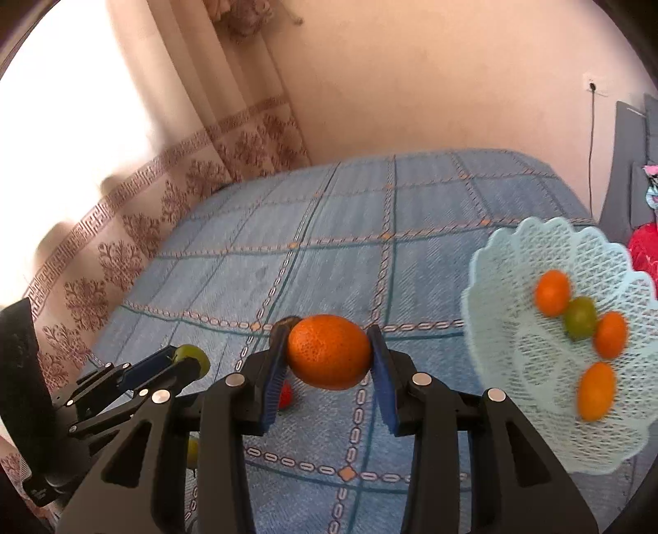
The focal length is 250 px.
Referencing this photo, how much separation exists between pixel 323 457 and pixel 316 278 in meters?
0.189

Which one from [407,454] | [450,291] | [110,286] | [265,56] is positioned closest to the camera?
[407,454]

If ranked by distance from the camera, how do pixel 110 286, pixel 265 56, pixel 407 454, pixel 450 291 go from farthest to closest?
pixel 265 56, pixel 110 286, pixel 450 291, pixel 407 454

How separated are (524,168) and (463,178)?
13.0 centimetres

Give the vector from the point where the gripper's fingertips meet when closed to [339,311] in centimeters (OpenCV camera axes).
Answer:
(1.2, 0.5, 11.6)

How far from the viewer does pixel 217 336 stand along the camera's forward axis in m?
0.266

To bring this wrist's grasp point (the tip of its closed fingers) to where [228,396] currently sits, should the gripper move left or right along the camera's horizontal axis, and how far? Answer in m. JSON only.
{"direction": "left", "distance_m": 0.031}

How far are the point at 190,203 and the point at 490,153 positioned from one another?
0.754 m

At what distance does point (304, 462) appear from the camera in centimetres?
15.0

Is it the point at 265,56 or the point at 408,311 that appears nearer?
the point at 408,311

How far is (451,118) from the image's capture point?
2.747 ft

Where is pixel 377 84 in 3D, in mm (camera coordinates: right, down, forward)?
(215, -771, 831)

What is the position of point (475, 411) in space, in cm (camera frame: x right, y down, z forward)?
(4.8, 4.5, 6.1)

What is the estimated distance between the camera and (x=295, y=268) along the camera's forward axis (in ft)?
1.021

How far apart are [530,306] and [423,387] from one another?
0.176 m

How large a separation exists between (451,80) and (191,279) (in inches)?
44.14

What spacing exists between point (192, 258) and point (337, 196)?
0.274 meters

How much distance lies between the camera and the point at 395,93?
83.8cm

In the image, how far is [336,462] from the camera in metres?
0.145

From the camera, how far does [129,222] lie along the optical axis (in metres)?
0.480

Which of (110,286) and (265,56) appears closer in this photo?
(110,286)

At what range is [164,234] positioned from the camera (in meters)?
0.554

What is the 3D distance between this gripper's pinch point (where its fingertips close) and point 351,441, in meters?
0.096

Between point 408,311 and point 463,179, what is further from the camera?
point 463,179

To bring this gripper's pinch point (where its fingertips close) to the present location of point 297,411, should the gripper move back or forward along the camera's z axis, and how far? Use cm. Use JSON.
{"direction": "forward", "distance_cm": 5.5}

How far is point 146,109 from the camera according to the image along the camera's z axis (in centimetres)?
43.9

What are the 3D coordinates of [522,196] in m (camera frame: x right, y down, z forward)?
(0.273, -0.101, 0.262)
